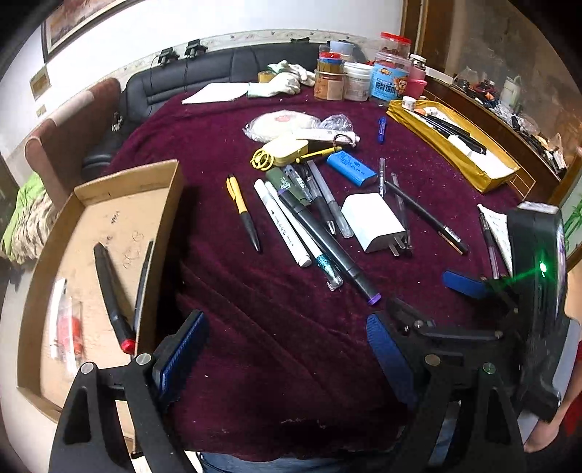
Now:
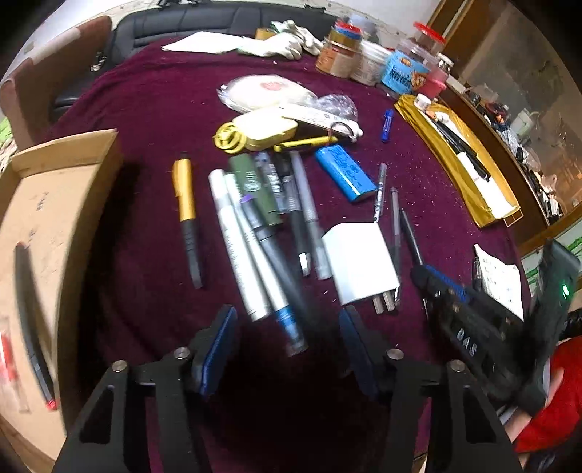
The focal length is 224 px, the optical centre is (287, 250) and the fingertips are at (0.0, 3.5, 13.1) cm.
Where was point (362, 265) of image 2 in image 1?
[371, 218]
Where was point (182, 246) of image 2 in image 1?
[243, 228]
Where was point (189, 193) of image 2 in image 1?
[241, 196]
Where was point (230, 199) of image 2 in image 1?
[271, 196]
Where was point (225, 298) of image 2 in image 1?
[278, 257]
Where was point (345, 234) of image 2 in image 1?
[356, 201]
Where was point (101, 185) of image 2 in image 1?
[173, 197]
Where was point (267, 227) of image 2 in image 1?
[300, 206]
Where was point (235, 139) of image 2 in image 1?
[266, 160]
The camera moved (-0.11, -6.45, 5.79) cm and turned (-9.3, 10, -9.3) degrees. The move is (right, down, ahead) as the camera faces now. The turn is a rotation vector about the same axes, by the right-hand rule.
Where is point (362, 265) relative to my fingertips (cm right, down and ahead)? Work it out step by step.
In image 1: (371, 218)
Lens distortion: small
With the camera's turn undone = (371, 218) rotated by (9.3, -10, 9.3) degrees = (338, 193)
Disparity in y = 193 - 265 = -72 px
Pixels from centre = 193 - 250 = -57 px
Depth = (focal length · move down - pixels from centre · move ahead) / disparity = (224 · (-6.45) - (-57) · 5.79) / (-72) = (-1444.8 - (-330.03)) / (-72) = -1114.77 / (-72) = 15.5 cm
Right of the camera ≈ 5.3 cm
Down from the camera ≈ 1.1 cm
From the fingertips = (right, down, depth) - fingertips = (5.3, 1.1, 15.5) - (0.0, 3.5, 13.1) = (5.3, -2.4, 2.4) cm
Would closing now pinch that exact spot? no
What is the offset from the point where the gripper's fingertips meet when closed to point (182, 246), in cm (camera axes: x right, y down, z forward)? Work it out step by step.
In image 1: (243, 228)
Lens distortion: small
With the camera's turn undone = (243, 228) rotated by (9.3, -10, 9.3) degrees = (206, 177)
Disparity in y = 177 - 246 = -69 px
Pixels from centre = 177 - 250 = -73 px
Depth = (focal length · move down - pixels from centre · move ahead) / disparity = (224 · (-6.45) - (-73) · 5.79) / (-69) = (-1444.8 - (-422.67)) / (-69) = -1022.13 / (-69) = 14.8 cm
Right of the camera ≈ -7.6 cm
Down from the camera ≈ -0.3 cm
From the fingertips = (right, down, depth) - fingertips = (-7.6, -0.3, 14.8) - (0.0, 3.5, 13.1) = (-7.6, -3.8, 1.7) cm
Would closing now pinch that exact spot? no
